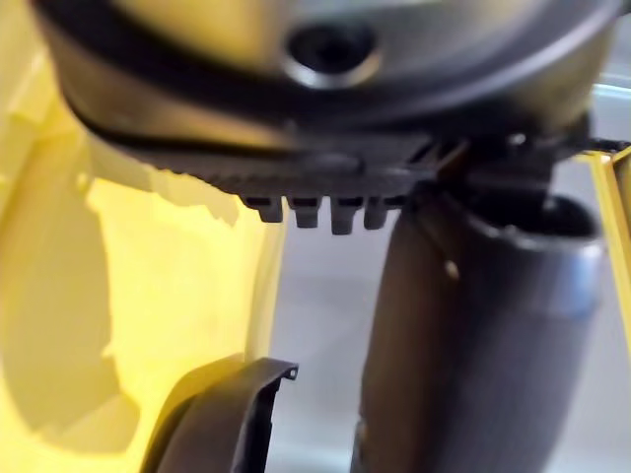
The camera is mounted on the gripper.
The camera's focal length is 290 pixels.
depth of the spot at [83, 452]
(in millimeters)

About 112 mm.

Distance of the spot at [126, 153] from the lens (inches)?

About 2.4 in.

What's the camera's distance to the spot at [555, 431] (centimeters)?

About 5.0 cm.

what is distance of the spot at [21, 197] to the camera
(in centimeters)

About 9.2 cm.

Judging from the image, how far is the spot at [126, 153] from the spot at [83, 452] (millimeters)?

About 122 mm.

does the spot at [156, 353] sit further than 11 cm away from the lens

Yes.

